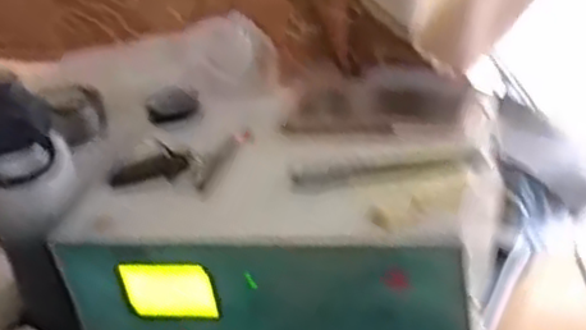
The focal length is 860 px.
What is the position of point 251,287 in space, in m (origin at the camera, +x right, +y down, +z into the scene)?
(-0.030, 0.090, 0.638)

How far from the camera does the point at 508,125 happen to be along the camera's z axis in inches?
34.51

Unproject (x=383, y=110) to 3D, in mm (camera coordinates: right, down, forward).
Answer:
(110, -66, 1042)

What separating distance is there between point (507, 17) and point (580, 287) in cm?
41.4

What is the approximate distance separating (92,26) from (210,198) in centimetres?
71.5

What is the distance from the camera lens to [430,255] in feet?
1.872

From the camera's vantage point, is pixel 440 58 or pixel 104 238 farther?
pixel 440 58

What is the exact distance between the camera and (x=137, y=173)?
70.9cm

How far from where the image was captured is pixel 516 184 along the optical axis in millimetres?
802

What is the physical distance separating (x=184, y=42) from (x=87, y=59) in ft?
0.318

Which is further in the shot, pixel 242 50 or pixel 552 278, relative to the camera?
pixel 242 50

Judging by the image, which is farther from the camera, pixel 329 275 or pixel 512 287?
pixel 512 287

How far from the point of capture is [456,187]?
0.603 m

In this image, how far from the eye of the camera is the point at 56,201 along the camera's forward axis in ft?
2.354

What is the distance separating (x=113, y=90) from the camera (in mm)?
899

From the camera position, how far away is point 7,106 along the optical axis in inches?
26.84

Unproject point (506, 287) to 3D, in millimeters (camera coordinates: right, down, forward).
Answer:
(175, 101, 692)

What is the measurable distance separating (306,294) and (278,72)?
44.0 cm

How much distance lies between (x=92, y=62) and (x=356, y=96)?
313mm

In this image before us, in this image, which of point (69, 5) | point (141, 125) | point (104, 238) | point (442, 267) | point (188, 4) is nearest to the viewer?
point (442, 267)

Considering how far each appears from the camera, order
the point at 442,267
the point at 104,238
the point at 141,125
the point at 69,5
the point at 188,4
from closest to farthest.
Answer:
the point at 442,267
the point at 104,238
the point at 141,125
the point at 188,4
the point at 69,5

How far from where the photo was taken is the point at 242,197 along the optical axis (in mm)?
703

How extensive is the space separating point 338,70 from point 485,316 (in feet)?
1.484
